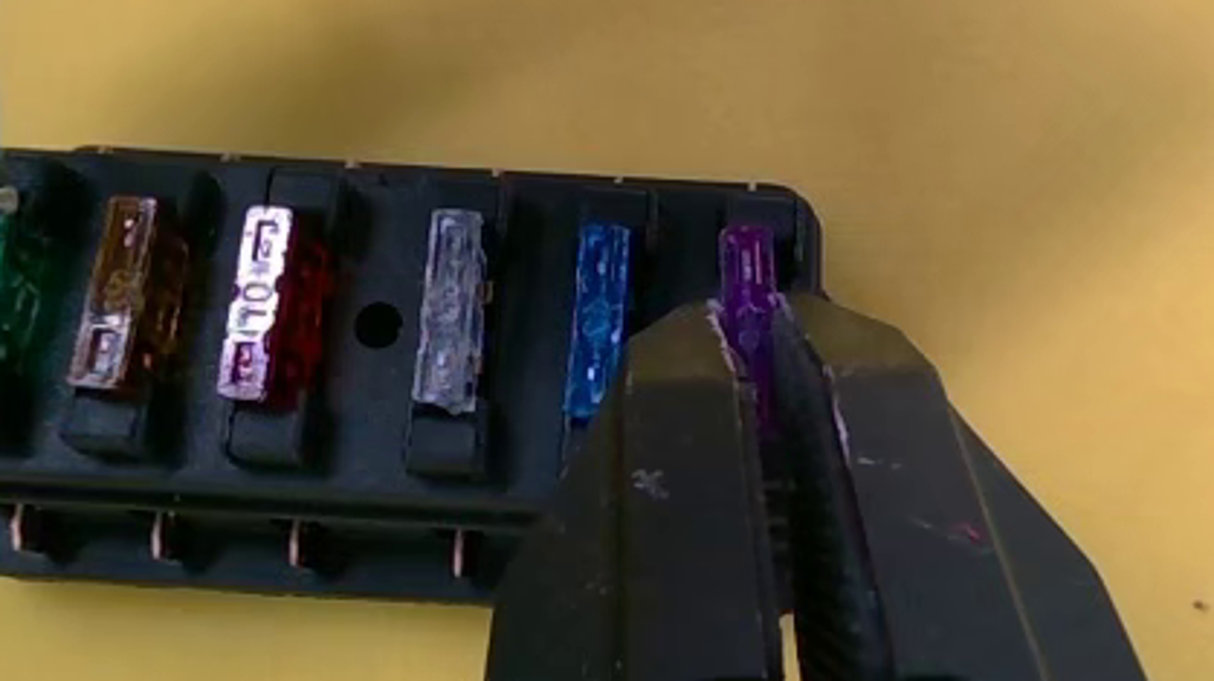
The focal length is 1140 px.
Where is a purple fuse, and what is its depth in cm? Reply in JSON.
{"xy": [746, 250], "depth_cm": 12.0}
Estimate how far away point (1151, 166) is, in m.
0.157
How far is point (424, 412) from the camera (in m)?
0.121
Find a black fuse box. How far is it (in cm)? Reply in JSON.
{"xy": [340, 491], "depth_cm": 12.2}
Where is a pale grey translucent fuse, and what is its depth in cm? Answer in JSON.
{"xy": [450, 354], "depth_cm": 12.1}
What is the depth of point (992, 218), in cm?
15.3
